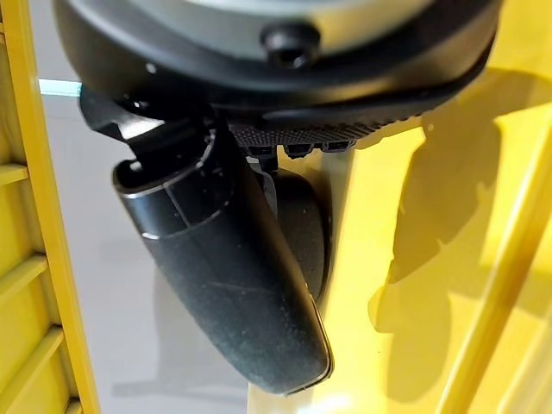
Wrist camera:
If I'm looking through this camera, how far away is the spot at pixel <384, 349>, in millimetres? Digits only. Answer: 148
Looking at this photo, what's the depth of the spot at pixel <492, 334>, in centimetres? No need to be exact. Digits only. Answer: 10
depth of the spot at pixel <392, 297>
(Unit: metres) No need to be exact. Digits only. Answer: 0.14
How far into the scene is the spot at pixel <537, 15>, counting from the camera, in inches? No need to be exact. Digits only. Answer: 3
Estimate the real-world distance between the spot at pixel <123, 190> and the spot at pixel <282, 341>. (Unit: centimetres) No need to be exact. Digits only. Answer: 6
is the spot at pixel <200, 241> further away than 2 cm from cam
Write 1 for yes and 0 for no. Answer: 1
